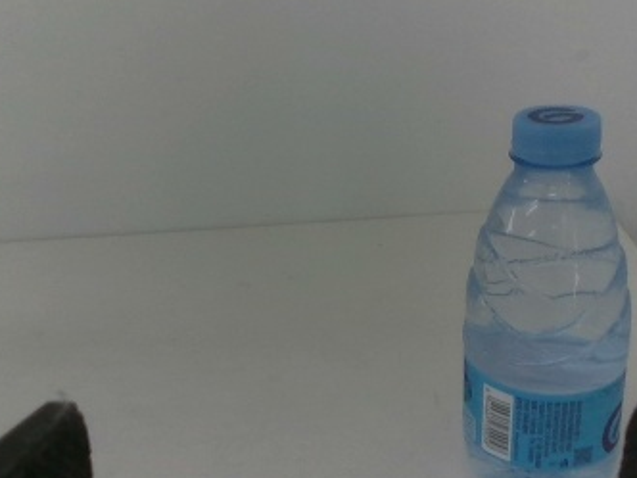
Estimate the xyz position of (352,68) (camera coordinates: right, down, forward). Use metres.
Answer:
(0.024, -0.120, 0.609)

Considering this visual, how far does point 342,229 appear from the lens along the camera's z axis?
63.8 cm

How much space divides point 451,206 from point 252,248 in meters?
0.158

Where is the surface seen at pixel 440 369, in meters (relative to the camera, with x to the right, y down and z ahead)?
(0.065, 0.069, 0.463)

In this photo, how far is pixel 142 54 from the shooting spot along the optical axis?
59.9 cm

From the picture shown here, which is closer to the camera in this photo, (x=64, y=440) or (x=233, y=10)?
(x=64, y=440)

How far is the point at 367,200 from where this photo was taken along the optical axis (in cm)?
65.4

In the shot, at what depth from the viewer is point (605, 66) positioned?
0.614m

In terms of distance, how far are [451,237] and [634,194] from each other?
0.155 m

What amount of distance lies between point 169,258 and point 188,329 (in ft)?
0.352

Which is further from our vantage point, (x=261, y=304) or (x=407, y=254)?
(x=407, y=254)

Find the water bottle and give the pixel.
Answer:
[547, 313]

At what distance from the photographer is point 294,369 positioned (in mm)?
468

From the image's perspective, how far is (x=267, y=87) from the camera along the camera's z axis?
0.612 meters

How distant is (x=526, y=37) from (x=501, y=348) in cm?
32.3

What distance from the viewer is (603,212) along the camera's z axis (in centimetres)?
33.5

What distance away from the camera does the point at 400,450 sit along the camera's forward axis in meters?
0.405

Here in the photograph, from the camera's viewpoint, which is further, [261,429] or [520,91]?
[520,91]
